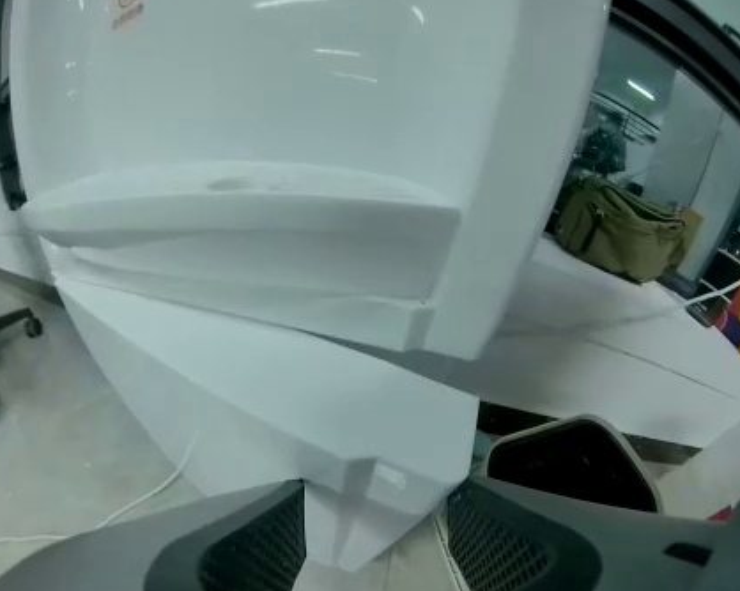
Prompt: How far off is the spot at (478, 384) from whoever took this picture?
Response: 18.1 inches.

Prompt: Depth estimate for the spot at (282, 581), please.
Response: 2.1 inches.

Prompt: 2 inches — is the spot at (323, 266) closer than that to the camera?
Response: No.

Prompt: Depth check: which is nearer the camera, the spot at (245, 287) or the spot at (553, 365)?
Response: The spot at (245, 287).

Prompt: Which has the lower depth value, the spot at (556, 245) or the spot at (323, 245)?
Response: The spot at (323, 245).

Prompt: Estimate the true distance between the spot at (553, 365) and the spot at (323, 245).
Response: 19.4 inches.

